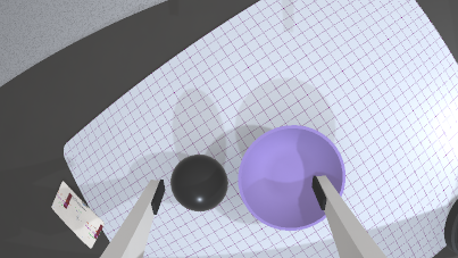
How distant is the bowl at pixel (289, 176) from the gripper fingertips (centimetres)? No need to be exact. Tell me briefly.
About 10 centimeters.
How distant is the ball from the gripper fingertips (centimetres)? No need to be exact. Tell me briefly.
About 6 centimeters.
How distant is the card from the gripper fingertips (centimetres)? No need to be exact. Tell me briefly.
About 26 centimeters.
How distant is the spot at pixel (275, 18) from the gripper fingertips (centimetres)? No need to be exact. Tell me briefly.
About 19 centimeters.
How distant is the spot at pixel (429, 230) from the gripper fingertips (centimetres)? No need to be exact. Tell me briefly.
About 26 centimeters.
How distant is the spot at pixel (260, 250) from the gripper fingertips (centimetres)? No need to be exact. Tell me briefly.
About 14 centimeters.
